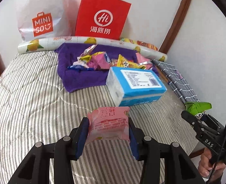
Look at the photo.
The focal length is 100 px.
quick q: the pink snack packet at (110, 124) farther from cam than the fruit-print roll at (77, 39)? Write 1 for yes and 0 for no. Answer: 0
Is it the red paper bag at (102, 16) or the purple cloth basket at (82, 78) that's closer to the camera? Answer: the purple cloth basket
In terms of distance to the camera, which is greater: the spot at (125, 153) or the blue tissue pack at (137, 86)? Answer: the blue tissue pack at (137, 86)
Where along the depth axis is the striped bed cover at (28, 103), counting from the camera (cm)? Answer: 15.8 centimeters
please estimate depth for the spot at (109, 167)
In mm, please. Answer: 135 millimeters
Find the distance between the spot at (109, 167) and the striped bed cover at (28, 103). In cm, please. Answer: 21.3 centimeters
